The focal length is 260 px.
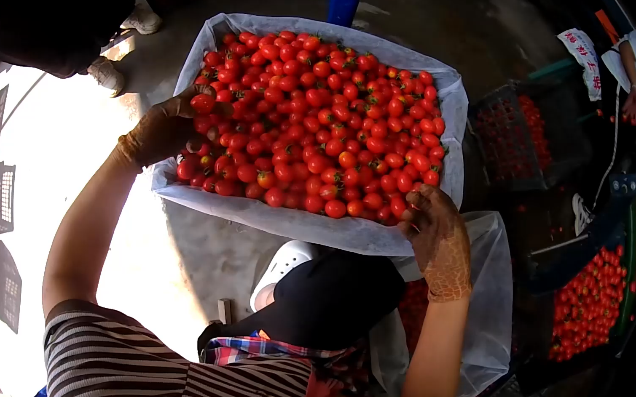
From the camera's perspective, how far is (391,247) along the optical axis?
0.360 meters

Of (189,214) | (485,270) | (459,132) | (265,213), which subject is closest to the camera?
(265,213)

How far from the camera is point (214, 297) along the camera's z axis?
668 mm

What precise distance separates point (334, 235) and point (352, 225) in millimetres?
31

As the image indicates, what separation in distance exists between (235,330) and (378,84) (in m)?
0.523

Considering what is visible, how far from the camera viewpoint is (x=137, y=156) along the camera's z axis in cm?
24.7

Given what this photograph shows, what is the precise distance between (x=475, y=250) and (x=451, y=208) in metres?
0.372

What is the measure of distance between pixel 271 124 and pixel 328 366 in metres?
0.415

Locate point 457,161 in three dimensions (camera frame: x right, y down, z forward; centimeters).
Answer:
(22.9, -6.6, 38.1)

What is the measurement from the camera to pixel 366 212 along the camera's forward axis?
0.399 m

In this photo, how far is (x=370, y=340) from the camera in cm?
46.0

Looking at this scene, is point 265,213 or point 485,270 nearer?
point 265,213

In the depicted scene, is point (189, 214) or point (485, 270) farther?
point (189, 214)

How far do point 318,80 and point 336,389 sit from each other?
453mm

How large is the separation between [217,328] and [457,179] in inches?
19.85

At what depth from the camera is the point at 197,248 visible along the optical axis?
2.244 feet

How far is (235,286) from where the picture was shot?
681 mm

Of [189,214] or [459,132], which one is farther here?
[189,214]

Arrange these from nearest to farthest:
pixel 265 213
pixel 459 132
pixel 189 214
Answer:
pixel 265 213 < pixel 459 132 < pixel 189 214

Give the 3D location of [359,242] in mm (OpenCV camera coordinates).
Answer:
(59, 62, 364)

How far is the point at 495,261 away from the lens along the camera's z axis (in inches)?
19.84

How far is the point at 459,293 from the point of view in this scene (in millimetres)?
246

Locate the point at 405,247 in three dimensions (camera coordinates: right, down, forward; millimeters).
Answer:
(130, 69, 362)
